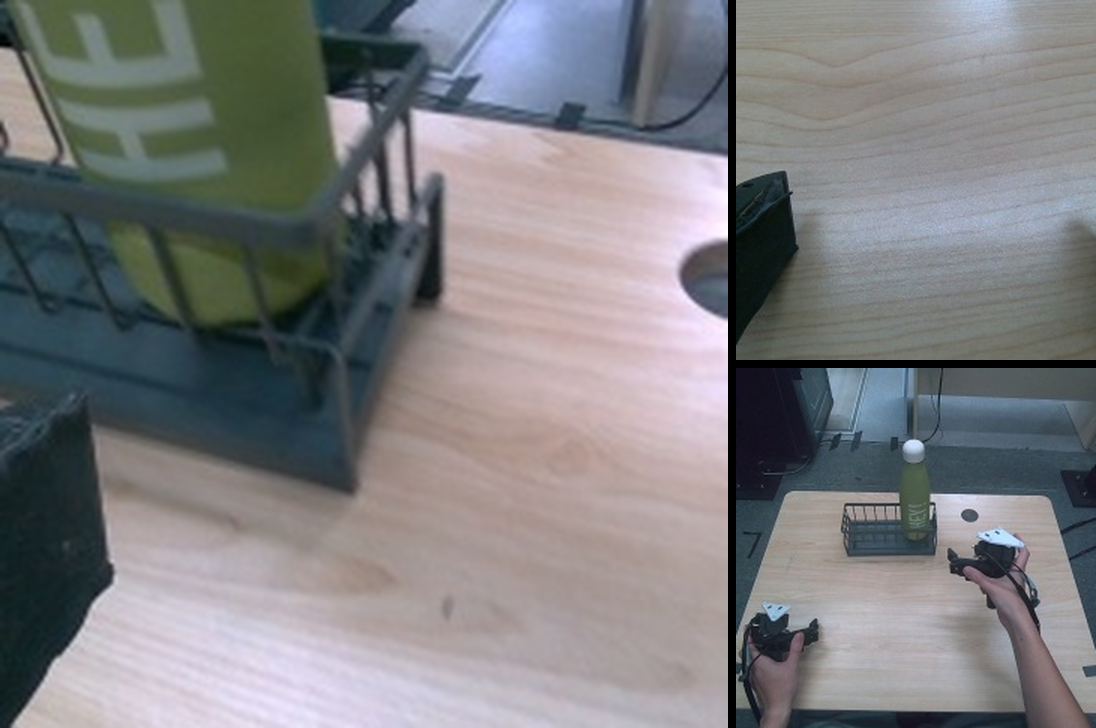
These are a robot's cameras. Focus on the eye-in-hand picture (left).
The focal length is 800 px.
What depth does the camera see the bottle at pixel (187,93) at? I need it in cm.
18.1
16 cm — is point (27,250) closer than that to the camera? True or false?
false
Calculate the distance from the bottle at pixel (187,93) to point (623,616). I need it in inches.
6.8
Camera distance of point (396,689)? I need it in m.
0.208
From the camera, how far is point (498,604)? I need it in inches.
8.6
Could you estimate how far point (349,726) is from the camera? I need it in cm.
20.3
